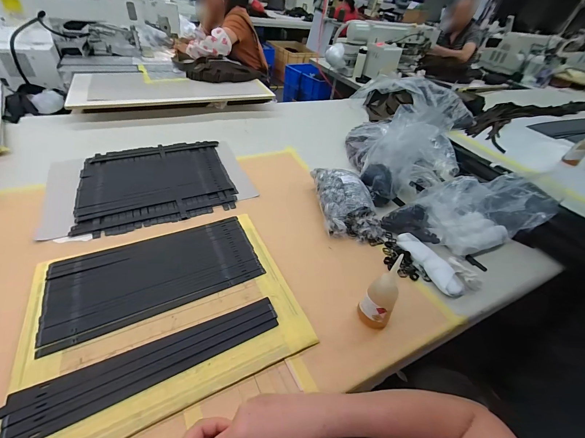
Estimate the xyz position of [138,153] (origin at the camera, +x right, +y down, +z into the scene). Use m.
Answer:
(-0.528, -0.227, 0.911)

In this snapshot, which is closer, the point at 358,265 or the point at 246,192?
the point at 358,265

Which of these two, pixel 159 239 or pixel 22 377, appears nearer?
pixel 22 377

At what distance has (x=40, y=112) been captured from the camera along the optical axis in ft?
3.560

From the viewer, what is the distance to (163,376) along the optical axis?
0.434m

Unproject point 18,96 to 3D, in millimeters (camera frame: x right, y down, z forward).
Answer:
(-1121, -501, 1084)

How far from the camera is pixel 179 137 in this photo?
114.5 cm

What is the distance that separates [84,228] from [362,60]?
2351mm

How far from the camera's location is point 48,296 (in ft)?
1.636

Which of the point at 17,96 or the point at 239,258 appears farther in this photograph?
the point at 17,96

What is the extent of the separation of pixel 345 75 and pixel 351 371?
93.05 inches

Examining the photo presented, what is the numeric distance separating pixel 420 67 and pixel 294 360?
2.542 metres

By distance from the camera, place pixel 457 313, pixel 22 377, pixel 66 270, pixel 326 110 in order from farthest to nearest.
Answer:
1. pixel 326 110
2. pixel 457 313
3. pixel 66 270
4. pixel 22 377

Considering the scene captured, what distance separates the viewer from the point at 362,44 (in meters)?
2.194

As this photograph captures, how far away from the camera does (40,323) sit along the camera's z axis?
465 mm

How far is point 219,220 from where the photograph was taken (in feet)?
2.343

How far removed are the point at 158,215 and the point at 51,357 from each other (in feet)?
1.194

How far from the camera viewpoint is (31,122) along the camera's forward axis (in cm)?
98.0

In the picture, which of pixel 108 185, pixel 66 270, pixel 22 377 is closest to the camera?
pixel 22 377

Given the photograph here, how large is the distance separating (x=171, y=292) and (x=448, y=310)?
2.010 feet

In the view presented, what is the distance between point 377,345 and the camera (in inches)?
20.52

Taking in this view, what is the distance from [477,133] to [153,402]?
1.755m

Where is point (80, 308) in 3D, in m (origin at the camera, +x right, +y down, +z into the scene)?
(-0.393, 0.166, 0.492)
